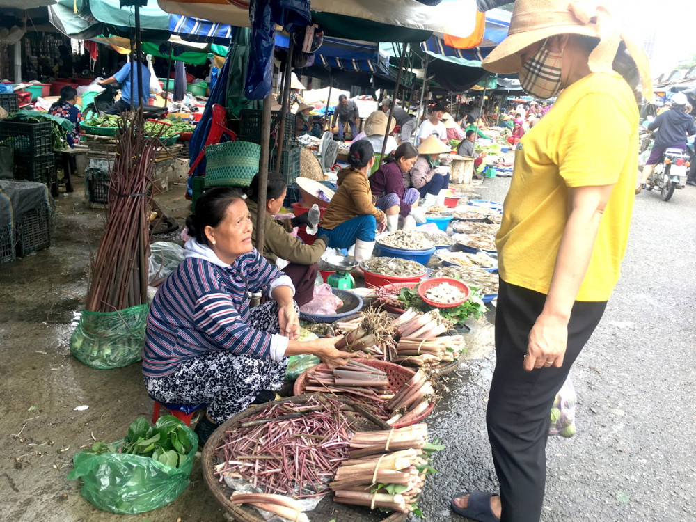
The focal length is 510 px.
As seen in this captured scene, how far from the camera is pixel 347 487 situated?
201 cm

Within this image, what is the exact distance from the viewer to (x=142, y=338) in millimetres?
3221

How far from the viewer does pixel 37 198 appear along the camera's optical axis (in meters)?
4.77

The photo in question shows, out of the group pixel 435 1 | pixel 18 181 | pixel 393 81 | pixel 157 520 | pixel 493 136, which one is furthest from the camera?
pixel 493 136

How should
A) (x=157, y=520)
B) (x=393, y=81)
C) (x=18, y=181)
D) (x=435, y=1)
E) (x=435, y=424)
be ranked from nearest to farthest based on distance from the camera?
(x=157, y=520), (x=435, y=424), (x=435, y=1), (x=18, y=181), (x=393, y=81)

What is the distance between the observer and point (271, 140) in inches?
223

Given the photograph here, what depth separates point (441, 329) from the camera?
346 cm

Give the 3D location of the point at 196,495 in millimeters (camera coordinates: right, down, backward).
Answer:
(-658, 1018, -2230)

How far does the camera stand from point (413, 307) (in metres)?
4.00

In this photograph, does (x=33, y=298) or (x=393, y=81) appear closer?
(x=33, y=298)

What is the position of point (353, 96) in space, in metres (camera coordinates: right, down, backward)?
(0.20, -6.27, -19.56)

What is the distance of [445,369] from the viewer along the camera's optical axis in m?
3.26

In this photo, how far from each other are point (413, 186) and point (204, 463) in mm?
5853

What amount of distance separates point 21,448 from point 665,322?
495cm

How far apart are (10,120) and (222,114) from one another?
249cm

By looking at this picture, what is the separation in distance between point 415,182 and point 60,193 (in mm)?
5043

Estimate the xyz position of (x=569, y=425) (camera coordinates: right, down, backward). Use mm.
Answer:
(1098, 816, -2543)

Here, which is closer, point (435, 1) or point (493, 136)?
point (435, 1)

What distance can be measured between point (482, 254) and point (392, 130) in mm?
6826

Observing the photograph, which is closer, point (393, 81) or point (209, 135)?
point (209, 135)

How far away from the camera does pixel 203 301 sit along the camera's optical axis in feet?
7.12

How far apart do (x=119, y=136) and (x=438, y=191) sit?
17.4ft

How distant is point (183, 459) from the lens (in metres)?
2.16
